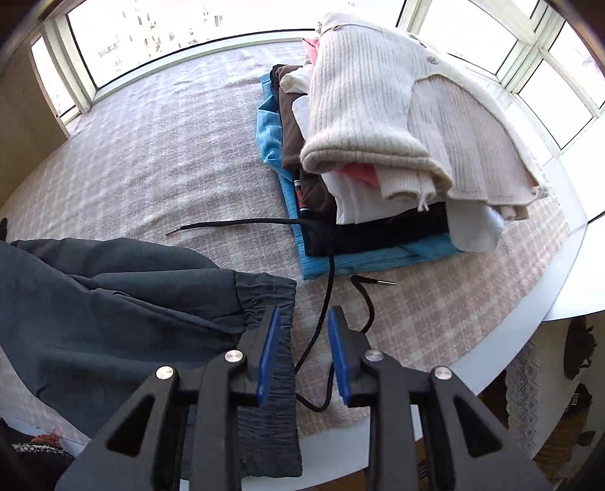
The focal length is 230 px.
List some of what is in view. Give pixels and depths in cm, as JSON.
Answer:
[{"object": "pink checked blanket", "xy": [151, 151], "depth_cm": 25.0}, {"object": "grey shorts", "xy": [114, 302], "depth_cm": 15.4}]

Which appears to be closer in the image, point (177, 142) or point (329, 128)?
point (329, 128)

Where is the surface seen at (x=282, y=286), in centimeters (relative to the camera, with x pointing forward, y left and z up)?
(18.3, 1.6, -2.9)

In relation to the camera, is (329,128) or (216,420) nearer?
(216,420)

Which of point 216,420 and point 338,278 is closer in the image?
point 216,420

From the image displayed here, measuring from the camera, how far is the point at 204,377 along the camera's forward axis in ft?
0.20

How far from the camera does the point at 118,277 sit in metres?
0.17

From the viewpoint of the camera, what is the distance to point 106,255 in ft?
0.60

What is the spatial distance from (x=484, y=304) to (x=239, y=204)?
1.053 ft

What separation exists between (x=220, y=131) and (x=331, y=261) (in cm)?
22.4

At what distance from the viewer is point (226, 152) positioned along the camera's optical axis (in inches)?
10.05

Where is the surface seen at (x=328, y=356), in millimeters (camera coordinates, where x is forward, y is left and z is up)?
(194, -23, -96)

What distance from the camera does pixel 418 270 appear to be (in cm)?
23.1

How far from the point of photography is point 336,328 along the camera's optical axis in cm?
9.7

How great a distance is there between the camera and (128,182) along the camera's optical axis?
0.23 m

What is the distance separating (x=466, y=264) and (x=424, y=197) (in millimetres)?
182

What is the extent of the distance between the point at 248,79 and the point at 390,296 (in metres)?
0.40

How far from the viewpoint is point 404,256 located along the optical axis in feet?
0.73
